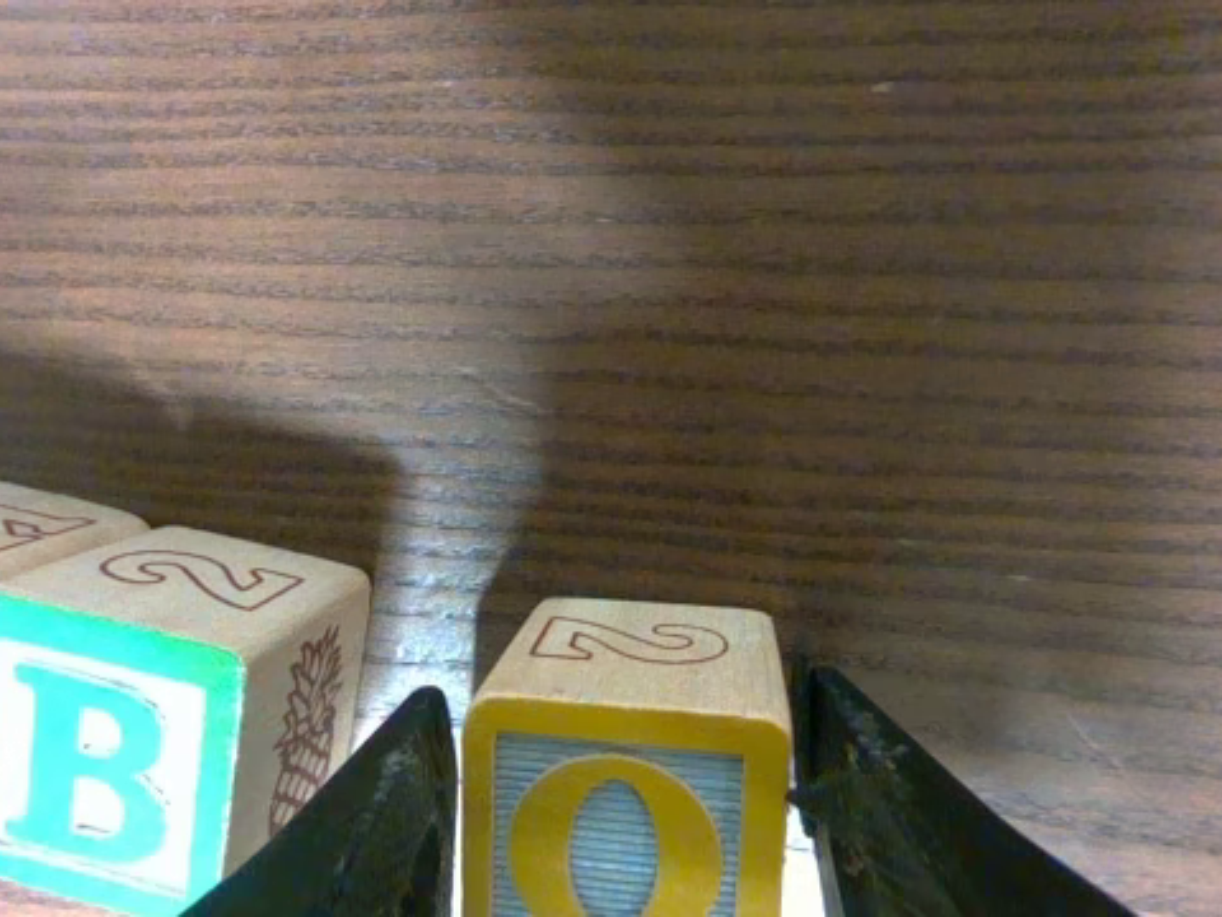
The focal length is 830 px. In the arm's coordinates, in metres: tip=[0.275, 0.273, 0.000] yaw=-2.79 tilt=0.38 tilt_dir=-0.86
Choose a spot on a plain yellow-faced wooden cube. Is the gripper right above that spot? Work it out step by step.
Plain yellow-faced wooden cube: pixel (627, 722)
Spot straight below the gripper: (609, 757)
Offset right in the picture ≈ 0.004 m
Offset up in the picture ≈ 0.012 m
Picture right, in the arm's axes = (cos(yaw), sin(yaw)) = (cos(-2.79), sin(-2.79)) = (-0.939, -0.344)
Picture up, in the arm's axes = (-sin(yaw), cos(yaw)) = (0.344, -0.939)
Move = offset right * picture right + offset up * picture up = 0.004 * (-0.939, -0.344) + 0.012 * (0.344, -0.939) = (0.000, -0.013) m
New position = tip + move = (0.275, 0.273) + (0.000, -0.013) = (0.275, 0.260) m
Length of the move = sqrt(0.000^2 + (-0.013)^2) = 0.013 m
Lined up (within 0.02 m)? 0.013 < 0.02, so yes
